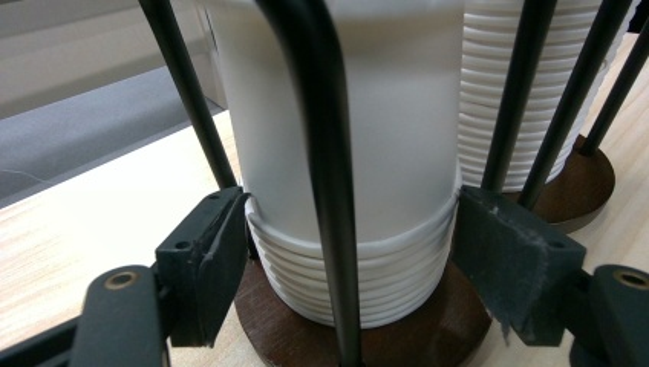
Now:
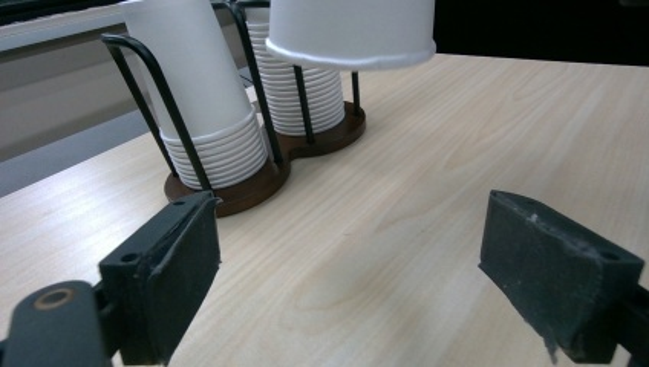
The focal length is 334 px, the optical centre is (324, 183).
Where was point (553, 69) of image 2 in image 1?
out of view
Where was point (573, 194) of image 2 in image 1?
out of view
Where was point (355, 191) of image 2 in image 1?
out of view
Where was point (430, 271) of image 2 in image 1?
out of view
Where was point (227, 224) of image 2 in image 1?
out of view
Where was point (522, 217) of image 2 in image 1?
on the gripper
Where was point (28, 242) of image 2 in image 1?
out of view
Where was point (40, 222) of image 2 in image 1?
out of view
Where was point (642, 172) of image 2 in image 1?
out of view
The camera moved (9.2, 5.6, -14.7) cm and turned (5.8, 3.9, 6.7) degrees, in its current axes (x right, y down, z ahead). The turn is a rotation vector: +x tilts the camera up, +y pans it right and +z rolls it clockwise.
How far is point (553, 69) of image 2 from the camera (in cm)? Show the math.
In image 1: out of view, so can't triangulate
Estimated depth ~ 39.0 cm
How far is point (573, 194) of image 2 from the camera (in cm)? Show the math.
In image 1: out of view, so can't triangulate
Estimated depth ~ 21.4 cm
